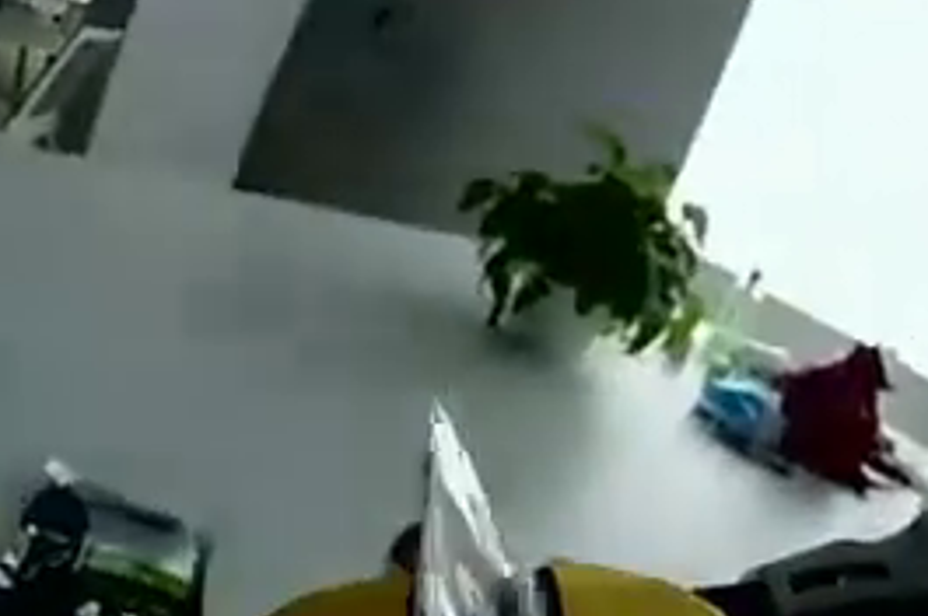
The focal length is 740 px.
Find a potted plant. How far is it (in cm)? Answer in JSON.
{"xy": [597, 243], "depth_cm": 103.9}
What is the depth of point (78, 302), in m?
0.637
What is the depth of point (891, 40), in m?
2.235
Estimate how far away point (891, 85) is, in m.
2.226
